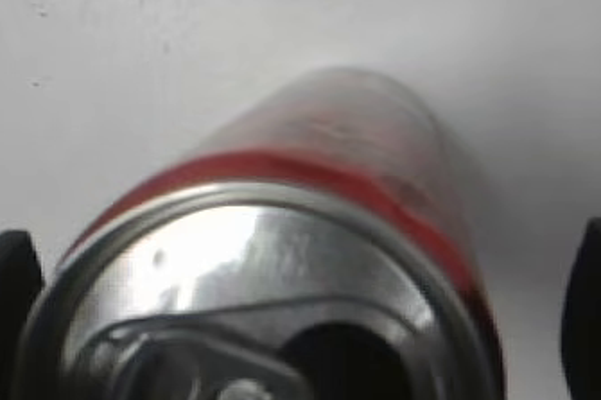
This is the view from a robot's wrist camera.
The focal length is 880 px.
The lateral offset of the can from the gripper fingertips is 0.2 inches to the left.
